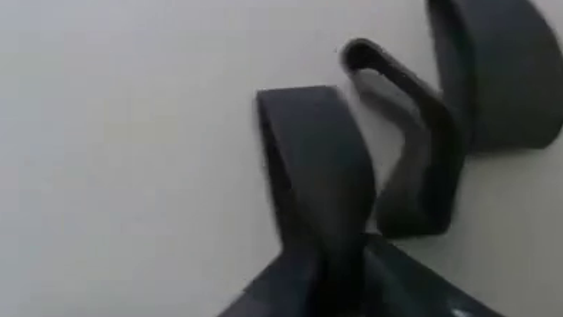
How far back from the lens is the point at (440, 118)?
Maybe 10.5 centimetres.
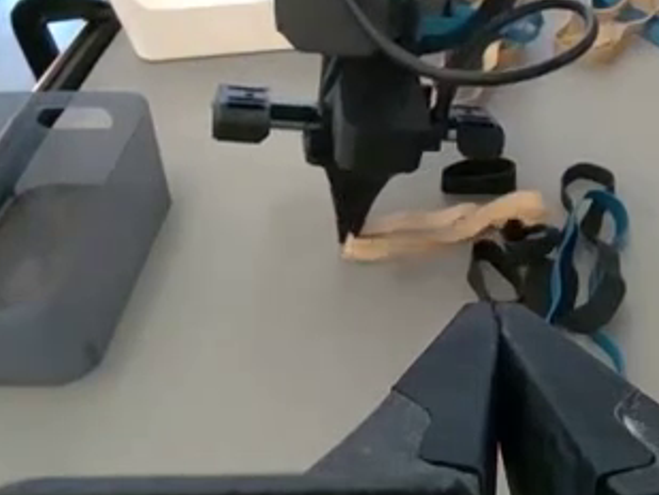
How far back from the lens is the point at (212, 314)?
Maybe 45.6 centimetres.
